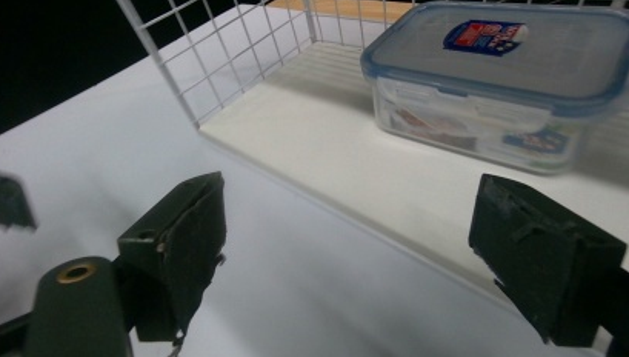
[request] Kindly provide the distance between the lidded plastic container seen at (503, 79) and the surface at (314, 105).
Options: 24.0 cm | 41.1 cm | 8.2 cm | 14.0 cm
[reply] 14.0 cm
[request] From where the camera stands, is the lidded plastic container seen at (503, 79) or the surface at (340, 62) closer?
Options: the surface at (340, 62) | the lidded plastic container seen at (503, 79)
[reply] the lidded plastic container seen at (503, 79)
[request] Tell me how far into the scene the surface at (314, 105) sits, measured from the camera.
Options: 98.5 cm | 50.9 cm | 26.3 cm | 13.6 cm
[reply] 26.3 cm
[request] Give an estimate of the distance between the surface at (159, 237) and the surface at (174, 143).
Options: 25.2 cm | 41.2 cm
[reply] 25.2 cm
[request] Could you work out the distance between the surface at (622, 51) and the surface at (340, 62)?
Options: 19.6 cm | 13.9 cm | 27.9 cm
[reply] 19.6 cm
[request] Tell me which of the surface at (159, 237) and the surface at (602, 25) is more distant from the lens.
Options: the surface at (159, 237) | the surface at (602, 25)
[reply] the surface at (602, 25)
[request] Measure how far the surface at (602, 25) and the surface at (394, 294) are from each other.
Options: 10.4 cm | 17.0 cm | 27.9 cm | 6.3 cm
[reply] 17.0 cm
